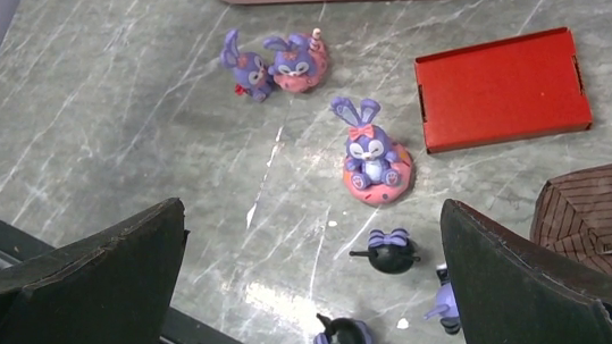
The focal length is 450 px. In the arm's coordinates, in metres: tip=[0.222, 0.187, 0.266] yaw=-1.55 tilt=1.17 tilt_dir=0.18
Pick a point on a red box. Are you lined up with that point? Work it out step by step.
Red box: pixel (514, 89)
Going straight down, the gripper lands at: (434, 251)
Offset right in the picture ~ 0.077 m
Offset up in the picture ~ 0.126 m
Picture right, in the arm's axes = (cos(yaw), sin(yaw)) = (cos(-1.55), sin(-1.55)) = (0.021, -1.000)
Picture up, in the arm's axes = (-sin(yaw), cos(yaw)) = (1.000, 0.021)
Move = offset right * picture right + offset up * picture up = 0.077 * (0.021, -1.000) + 0.126 * (1.000, 0.021) = (0.128, -0.074) m
Target = tip + move = (0.222, 0.187) + (0.128, -0.074) = (0.350, 0.113) m
Distance to move = sqrt(0.128**2 + (-0.074)**2) = 0.148 m
Lined up (within 0.02 m)? 0.148 >= 0.02, so no
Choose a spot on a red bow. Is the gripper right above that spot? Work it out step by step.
Red bow: pixel (366, 129)
Going straight down, the gripper lands at: (434, 251)
Offset right in the picture ~ -0.040 m
Offset up in the picture ~ 0.096 m
Picture right, in the arm's axes = (cos(yaw), sin(yaw)) = (cos(-1.55), sin(-1.55)) = (0.021, -1.000)
Picture up, in the arm's axes = (-sin(yaw), cos(yaw)) = (1.000, 0.021)
Move = offset right * picture right + offset up * picture up = -0.040 * (0.021, -1.000) + 0.096 * (1.000, 0.021) = (0.095, 0.042) m
Target = tip + move = (0.222, 0.187) + (0.095, 0.042) = (0.317, 0.229) m
Distance to move = sqrt(0.095**2 + 0.042**2) = 0.104 m
Lined up (within 0.02 m)? 0.104 >= 0.02, so no
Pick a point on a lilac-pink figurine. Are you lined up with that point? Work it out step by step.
Lilac-pink figurine: pixel (378, 164)
Going straight down, the gripper lands at: (434, 251)
Offset right in the picture ~ -0.038 m
Offset up in the picture ~ 0.073 m
Picture right, in the arm's axes = (cos(yaw), sin(yaw)) = (cos(-1.55), sin(-1.55)) = (0.021, -1.000)
Picture up, in the arm's axes = (-sin(yaw), cos(yaw)) = (1.000, 0.021)
Move = offset right * picture right + offset up * picture up = -0.038 * (0.021, -1.000) + 0.073 * (1.000, 0.021) = (0.072, 0.040) m
Target = tip + move = (0.222, 0.187) + (0.072, 0.040) = (0.294, 0.227) m
Distance to move = sqrt(0.072**2 + 0.040**2) = 0.082 m
Lined up (within 0.02 m)? 0.082 >= 0.02, so no
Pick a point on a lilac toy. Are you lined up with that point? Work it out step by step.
Lilac toy: pixel (246, 66)
Going straight down, the gripper lands at: (434, 251)
Offset right in the picture ~ -0.157 m
Offset up in the picture ~ 0.174 m
Picture right, in the arm's axes = (cos(yaw), sin(yaw)) = (cos(-1.55), sin(-1.55)) = (0.021, -1.000)
Picture up, in the arm's axes = (-sin(yaw), cos(yaw)) = (1.000, 0.021)
Move = offset right * picture right + offset up * picture up = -0.157 * (0.021, -1.000) + 0.174 * (1.000, 0.021) = (0.171, 0.161) m
Target = tip + move = (0.222, 0.187) + (0.171, 0.161) = (0.393, 0.348) m
Distance to move = sqrt(0.171**2 + 0.161**2) = 0.235 m
Lined up (within 0.02 m)? 0.235 >= 0.02, so no
